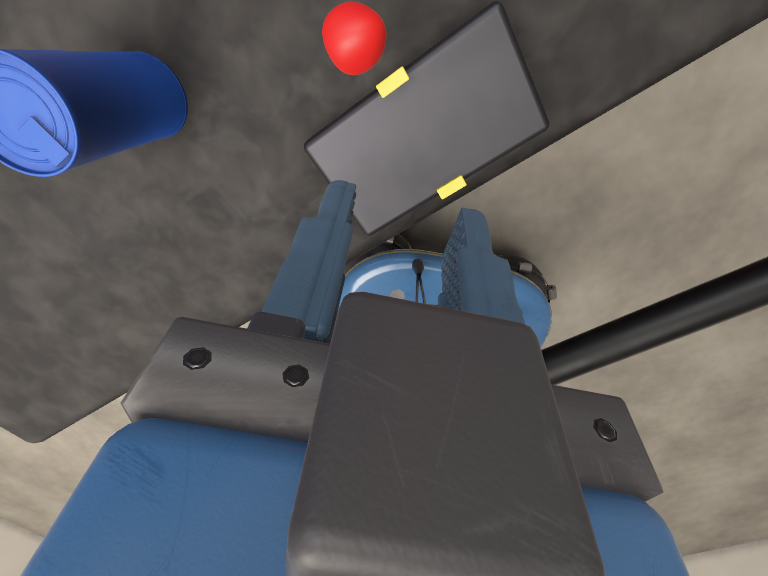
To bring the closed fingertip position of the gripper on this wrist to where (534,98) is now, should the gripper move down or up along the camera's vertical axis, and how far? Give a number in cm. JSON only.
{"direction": "up", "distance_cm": 11.8}

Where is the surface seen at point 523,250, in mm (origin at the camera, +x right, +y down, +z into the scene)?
(426, -115, 1142)

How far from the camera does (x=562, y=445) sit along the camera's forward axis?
0.045 m

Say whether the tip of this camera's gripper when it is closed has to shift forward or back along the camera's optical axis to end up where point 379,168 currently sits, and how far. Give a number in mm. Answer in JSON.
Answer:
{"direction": "forward", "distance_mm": 161}

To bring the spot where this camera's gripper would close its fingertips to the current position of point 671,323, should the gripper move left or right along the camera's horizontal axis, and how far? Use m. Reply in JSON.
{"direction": "right", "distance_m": 0.158}

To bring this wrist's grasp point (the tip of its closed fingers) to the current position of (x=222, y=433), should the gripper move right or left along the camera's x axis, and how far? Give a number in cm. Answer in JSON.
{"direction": "left", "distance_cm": 3.3}

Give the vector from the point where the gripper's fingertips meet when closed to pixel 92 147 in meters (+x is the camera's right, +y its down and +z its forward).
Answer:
(-0.185, -0.059, 0.072)

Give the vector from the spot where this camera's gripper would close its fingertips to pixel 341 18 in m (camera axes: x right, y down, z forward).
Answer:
(-0.025, -0.086, 0.001)

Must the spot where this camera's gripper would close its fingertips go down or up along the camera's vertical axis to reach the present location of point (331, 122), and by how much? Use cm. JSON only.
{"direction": "up", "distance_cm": 10.8}

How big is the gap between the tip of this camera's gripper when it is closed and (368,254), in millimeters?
801

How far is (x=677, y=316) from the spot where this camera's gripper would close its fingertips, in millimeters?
176

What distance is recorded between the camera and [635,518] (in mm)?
61

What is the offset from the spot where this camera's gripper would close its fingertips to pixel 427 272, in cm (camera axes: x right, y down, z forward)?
(9.6, -1.0, 73.0)

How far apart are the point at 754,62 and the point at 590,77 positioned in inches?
38.26

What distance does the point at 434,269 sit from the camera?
0.882m

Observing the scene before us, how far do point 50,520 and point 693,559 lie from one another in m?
3.585

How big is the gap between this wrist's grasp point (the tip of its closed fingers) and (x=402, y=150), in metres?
0.176

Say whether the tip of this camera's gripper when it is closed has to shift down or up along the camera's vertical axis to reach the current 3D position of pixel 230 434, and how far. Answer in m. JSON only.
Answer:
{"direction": "down", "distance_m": 0.050}

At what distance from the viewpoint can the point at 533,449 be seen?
4.3 centimetres

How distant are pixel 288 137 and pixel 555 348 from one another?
0.275 metres
